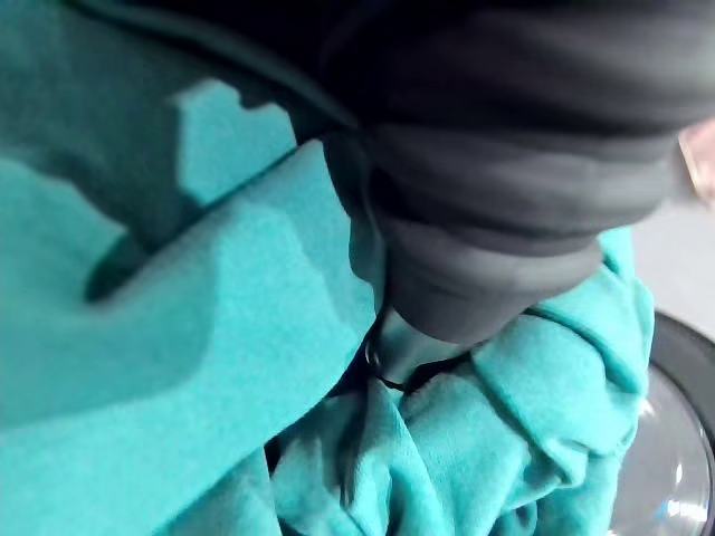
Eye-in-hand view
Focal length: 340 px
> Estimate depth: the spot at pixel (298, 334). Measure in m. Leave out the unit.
0.067
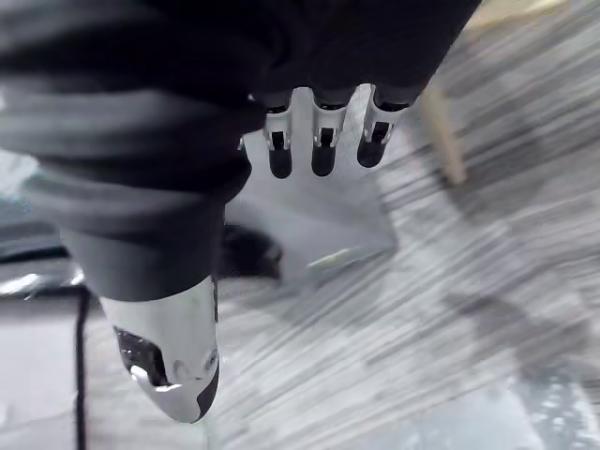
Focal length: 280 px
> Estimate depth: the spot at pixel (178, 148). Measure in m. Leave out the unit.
0.043
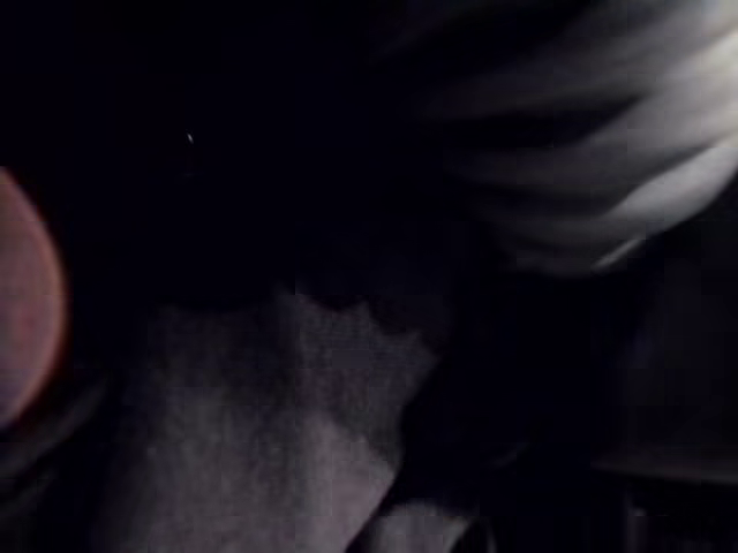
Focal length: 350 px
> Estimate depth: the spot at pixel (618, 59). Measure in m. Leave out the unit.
0.077
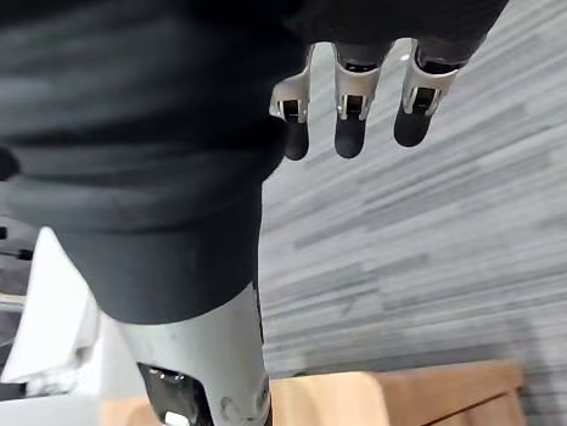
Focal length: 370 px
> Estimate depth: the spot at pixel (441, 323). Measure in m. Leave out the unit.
0.602
